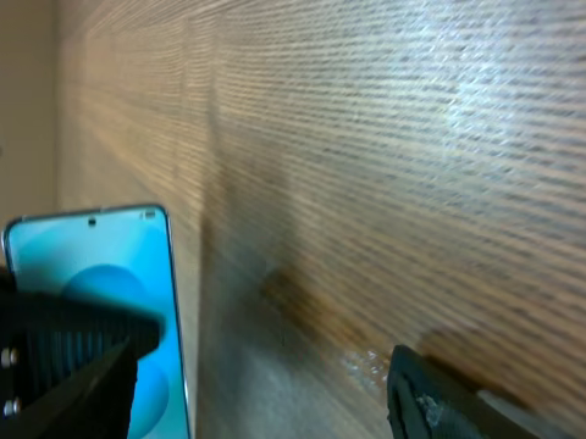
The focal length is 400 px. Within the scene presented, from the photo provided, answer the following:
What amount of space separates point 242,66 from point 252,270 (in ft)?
0.267

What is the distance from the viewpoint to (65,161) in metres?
0.581

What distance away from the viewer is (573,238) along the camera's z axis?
0.072 metres

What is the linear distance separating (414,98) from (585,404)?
0.224ft

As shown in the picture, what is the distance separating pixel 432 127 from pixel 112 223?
127 millimetres

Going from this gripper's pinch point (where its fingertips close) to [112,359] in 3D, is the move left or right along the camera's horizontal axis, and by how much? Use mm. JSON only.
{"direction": "left", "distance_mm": 30}

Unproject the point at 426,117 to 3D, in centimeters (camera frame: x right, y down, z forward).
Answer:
(3.0, -2.3, 9.3)

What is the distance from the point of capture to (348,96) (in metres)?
0.112

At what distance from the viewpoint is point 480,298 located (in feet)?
0.279

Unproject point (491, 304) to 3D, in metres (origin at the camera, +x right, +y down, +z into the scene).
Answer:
(0.040, 0.017, 0.083)

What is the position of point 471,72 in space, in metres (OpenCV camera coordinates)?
(0.037, -0.030, 0.084)

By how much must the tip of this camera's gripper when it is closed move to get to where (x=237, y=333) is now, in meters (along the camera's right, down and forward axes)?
(-0.016, 0.014, 0.074)

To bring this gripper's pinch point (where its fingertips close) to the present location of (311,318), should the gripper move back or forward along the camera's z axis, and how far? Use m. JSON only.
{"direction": "forward", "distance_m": 0.034}

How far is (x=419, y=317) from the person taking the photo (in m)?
0.097

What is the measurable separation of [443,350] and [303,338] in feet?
0.170

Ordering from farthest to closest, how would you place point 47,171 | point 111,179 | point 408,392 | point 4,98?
1. point 47,171
2. point 4,98
3. point 111,179
4. point 408,392

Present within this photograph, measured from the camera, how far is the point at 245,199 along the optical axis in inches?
6.22

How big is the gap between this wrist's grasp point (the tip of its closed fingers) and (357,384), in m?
0.035

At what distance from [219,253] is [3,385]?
9.5 cm

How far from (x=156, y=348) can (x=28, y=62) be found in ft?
2.298

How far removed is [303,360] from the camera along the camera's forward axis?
134mm

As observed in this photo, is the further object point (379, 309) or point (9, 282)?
point (9, 282)

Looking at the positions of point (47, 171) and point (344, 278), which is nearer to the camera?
point (344, 278)

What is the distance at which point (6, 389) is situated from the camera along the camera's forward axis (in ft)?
0.443

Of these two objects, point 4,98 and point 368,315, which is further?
point 4,98

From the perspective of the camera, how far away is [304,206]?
129mm

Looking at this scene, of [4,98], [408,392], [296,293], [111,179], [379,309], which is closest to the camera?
[408,392]
